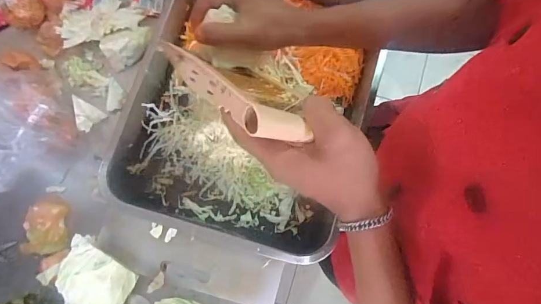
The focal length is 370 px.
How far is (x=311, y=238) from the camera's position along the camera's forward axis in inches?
22.16

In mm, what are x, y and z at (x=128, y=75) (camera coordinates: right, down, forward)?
(-237, -128, 615)

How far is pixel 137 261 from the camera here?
0.54 m

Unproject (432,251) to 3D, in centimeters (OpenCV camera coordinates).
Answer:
(12.6, 7.8, 28.4)

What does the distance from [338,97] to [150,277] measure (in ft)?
1.34

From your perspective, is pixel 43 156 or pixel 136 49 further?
pixel 136 49

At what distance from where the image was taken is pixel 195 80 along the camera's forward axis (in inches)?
14.41

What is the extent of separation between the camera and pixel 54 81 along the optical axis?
58.4 cm

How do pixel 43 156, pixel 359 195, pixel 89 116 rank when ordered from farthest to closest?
pixel 89 116, pixel 43 156, pixel 359 195

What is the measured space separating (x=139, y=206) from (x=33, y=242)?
188mm

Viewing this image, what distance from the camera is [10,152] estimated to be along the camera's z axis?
478 mm

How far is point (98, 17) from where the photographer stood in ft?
2.02

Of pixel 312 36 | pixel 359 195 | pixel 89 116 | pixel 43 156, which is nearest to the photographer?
pixel 359 195

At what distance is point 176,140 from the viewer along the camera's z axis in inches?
22.36

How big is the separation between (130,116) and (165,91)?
8.3 centimetres

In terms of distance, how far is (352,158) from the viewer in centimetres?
28.3

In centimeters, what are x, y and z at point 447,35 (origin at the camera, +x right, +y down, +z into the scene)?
(20.7, -13.6, 44.0)

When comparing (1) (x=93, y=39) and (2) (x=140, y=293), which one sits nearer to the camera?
(2) (x=140, y=293)

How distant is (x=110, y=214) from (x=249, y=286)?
0.786 ft

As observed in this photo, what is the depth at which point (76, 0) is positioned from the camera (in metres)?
0.63

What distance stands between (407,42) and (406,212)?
0.23 metres

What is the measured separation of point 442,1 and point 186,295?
0.51 m

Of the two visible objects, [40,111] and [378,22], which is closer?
[378,22]
